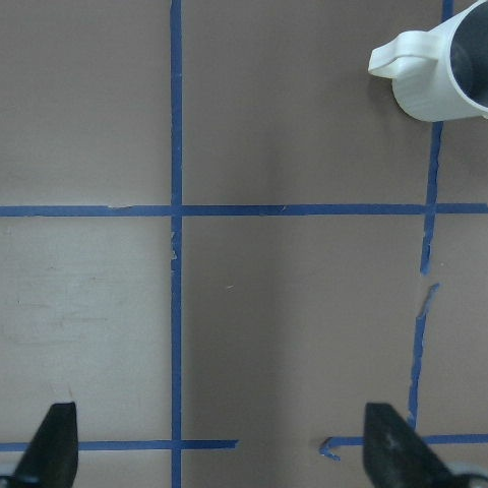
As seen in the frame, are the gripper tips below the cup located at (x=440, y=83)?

Yes.

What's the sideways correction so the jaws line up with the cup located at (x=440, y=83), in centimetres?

17.7 cm to the right.

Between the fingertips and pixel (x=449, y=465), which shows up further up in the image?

The fingertips.

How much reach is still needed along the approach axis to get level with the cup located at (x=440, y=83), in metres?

~0.205 m.

